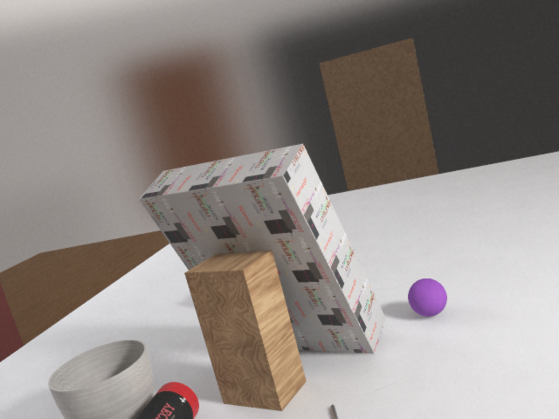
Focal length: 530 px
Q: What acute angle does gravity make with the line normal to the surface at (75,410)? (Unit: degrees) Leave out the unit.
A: 84
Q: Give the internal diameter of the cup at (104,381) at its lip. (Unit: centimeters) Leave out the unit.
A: 9.2
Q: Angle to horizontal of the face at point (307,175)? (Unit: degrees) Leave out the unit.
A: 90
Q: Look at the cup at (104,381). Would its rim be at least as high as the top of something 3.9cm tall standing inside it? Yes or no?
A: yes
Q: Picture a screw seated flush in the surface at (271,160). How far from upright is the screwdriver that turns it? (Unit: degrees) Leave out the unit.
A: 22
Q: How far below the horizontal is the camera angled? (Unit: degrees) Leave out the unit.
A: 11
